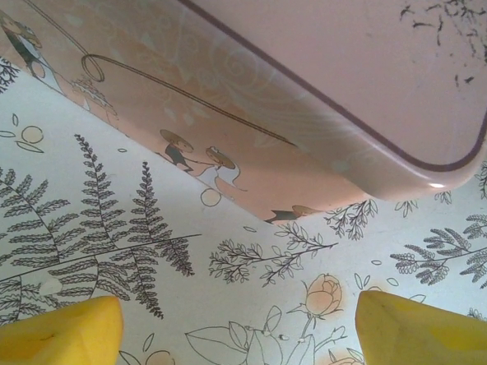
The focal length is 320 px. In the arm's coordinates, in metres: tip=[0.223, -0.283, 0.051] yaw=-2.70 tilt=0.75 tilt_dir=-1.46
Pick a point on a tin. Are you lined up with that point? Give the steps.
Tin: pixel (337, 69)
Spot straight below the gripper: (212, 301)
Error right in the image ~ 0.004 m
Error up in the image ~ 0.046 m
Image right, in the arm's axes = (cos(yaw), sin(yaw)) = (cos(-2.70), sin(-2.70)) = (-0.904, -0.427)
Image up, in the arm's axes = (-sin(yaw), cos(yaw)) = (0.427, -0.904)
Move = error right * image right + error up * image up = 0.004 * (-0.904, -0.427) + 0.046 * (0.427, -0.904) = (0.016, -0.043) m
Target = tip + move = (0.223, -0.283) + (0.016, -0.043) = (0.239, -0.326) m
Distance to move = sqrt(0.016**2 + (-0.043)**2) = 0.046 m
Lined up (within 0.02 m)? 0.046 >= 0.02, so no
